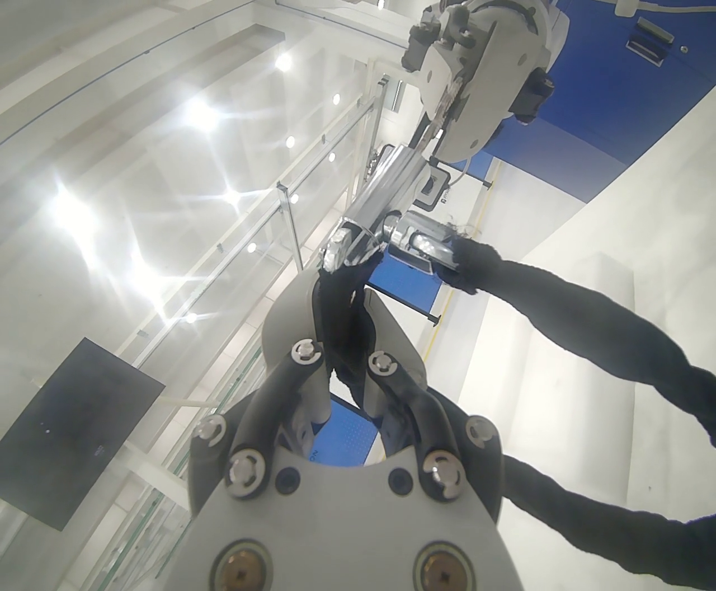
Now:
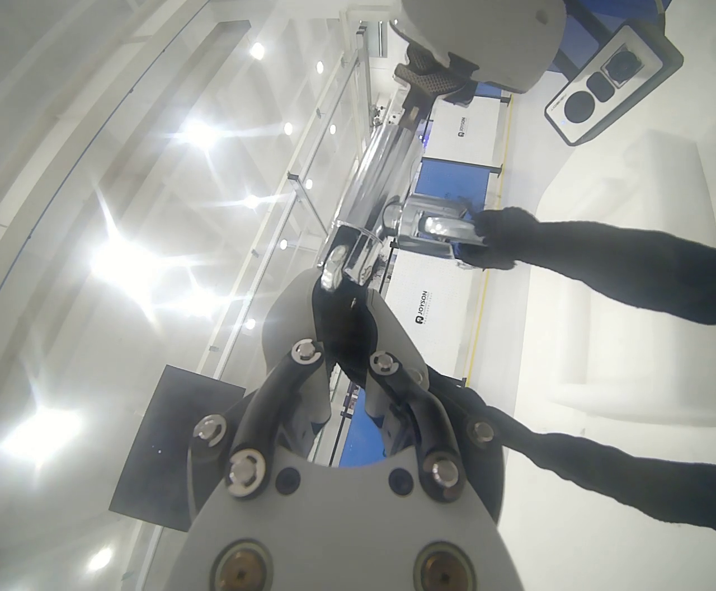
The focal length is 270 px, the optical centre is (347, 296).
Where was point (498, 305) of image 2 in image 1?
[439, 361]
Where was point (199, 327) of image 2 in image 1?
[134, 306]
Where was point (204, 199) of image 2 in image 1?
[184, 179]
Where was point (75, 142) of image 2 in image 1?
[70, 80]
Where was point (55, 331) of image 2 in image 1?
out of view
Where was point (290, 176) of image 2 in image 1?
[279, 185]
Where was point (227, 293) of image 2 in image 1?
[177, 280]
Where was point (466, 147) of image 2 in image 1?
[447, 210]
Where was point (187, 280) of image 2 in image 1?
[136, 254]
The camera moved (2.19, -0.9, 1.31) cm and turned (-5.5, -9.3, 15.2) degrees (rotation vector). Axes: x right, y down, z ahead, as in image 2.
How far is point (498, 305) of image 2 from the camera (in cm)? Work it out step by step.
In image 1: (439, 361)
Lens distortion: small
Corrected for the turn = (439, 361) rotated by (5.5, 9.3, -15.2) degrees = (501, 304)
Disparity in x = 501 - 498 = 3 px, too small to triangulate
Depth by eye: about 255.4 cm
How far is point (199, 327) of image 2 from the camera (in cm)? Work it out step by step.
In image 1: (134, 306)
Lens distortion: too large to triangulate
Depth by eye: about 400.1 cm
